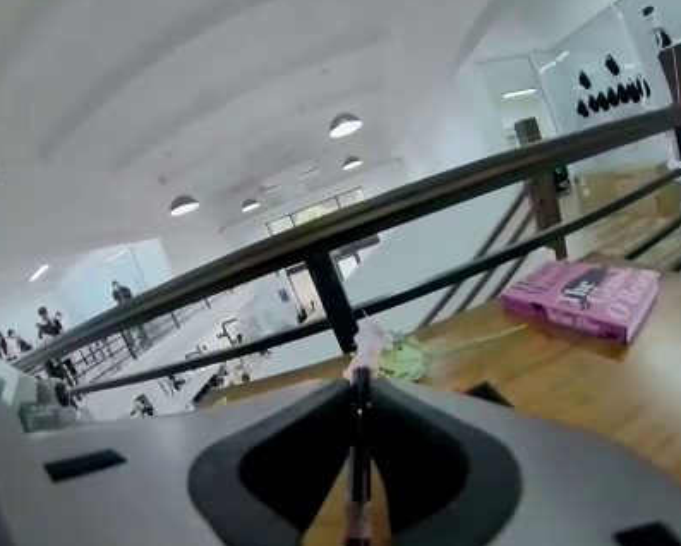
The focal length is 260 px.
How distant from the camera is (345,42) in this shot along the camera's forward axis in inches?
117.04

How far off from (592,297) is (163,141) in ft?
17.06

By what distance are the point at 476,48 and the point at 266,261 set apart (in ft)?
9.74

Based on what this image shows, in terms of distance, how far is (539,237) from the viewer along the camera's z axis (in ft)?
1.75

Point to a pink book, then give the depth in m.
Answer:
[584, 297], 0.303 m

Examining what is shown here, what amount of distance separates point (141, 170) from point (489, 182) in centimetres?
562.5

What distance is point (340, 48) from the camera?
3081mm

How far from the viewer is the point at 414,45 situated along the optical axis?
8.039ft

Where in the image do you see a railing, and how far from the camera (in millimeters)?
[489, 186], 492 millimeters

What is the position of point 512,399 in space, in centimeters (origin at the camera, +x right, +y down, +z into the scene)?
(20.4, 15.7, 26.0)

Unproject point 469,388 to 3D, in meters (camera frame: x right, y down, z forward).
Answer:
(0.170, 0.158, 0.310)

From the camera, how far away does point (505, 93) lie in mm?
2578

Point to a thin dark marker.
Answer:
[354, 503]

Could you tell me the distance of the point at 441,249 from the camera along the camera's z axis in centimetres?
193.3

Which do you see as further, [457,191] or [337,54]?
[337,54]

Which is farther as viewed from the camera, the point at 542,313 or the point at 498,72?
the point at 498,72

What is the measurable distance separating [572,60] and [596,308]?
430.9cm

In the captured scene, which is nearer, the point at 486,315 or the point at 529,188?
the point at 486,315

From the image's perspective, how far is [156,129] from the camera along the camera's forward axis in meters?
3.26

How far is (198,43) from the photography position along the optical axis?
86.38 inches
